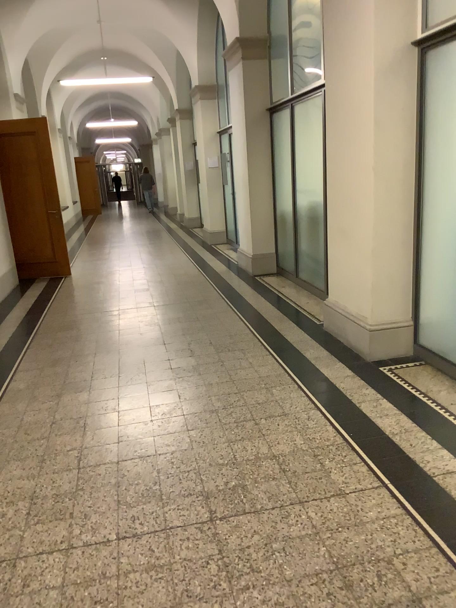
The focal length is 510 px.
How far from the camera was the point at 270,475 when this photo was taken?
2467mm

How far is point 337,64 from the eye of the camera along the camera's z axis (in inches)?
144

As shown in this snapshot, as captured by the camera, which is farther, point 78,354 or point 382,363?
point 78,354

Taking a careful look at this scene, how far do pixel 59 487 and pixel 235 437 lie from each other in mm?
949

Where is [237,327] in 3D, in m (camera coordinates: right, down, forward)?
(0.08, 0.24, 4.71)

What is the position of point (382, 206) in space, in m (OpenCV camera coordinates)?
(1.08, -0.67, 3.56)

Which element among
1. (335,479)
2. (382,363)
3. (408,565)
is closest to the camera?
(408,565)

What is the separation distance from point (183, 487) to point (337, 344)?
216cm

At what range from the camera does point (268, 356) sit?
13.1 ft

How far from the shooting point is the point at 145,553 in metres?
2.02

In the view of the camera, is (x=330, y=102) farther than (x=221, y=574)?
Yes

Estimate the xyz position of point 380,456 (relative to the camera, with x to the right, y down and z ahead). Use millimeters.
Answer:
(762, 775, 2551)

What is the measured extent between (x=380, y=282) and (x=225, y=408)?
148 cm

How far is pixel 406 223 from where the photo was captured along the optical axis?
367 cm

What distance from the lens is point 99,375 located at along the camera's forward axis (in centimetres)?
386

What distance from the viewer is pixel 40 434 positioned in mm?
3018

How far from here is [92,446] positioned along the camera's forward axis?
9.30 ft

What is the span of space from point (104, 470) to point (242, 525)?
84cm

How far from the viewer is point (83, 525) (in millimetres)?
2215

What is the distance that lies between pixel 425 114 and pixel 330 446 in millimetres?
2347

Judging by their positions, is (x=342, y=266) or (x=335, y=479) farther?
(x=342, y=266)

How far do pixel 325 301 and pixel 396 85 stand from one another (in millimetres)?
1949

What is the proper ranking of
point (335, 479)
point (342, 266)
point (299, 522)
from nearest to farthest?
point (299, 522) → point (335, 479) → point (342, 266)
